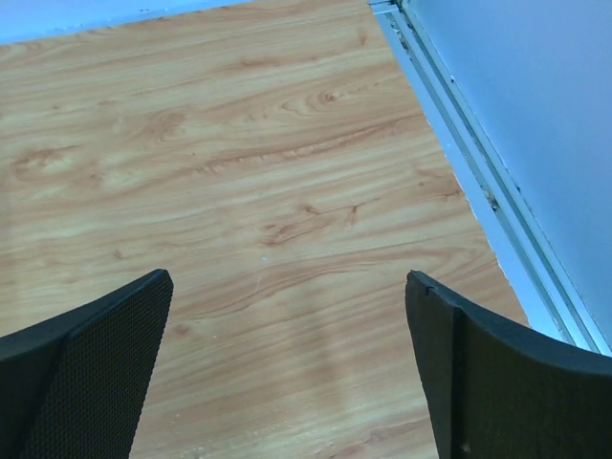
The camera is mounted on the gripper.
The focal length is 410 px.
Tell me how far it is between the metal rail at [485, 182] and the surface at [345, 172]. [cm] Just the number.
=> 13.8
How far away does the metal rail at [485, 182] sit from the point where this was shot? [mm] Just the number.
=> 393
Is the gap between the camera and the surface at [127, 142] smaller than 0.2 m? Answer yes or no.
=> No.
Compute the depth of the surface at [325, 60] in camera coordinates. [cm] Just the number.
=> 42.4
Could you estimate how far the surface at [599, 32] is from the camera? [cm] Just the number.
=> 29.7
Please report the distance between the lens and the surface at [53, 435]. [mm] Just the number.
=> 80
